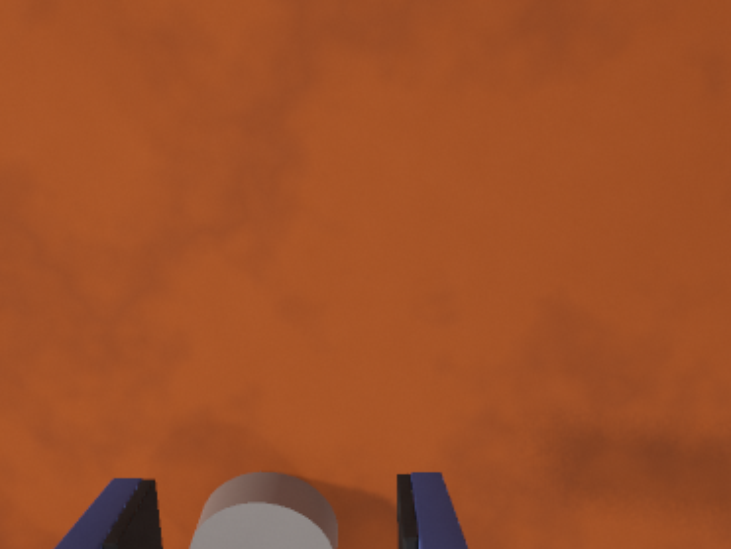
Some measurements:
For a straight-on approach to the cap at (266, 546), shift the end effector 0.9 centimeters to the left and 3.2 centimeters down.
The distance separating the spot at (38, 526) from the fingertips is 10.2 centimeters.
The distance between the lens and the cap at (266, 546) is 18.6 centimeters.
